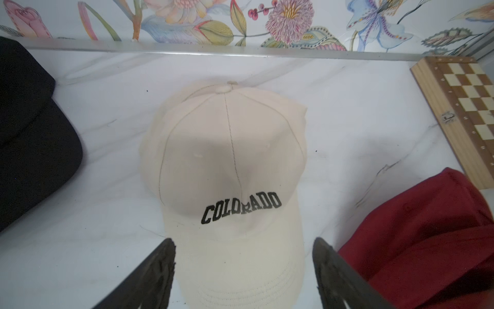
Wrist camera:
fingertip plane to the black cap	5.2 in
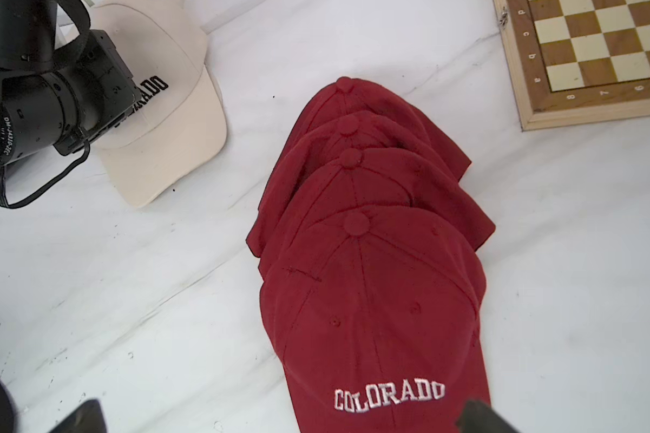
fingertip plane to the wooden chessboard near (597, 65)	11.5 in
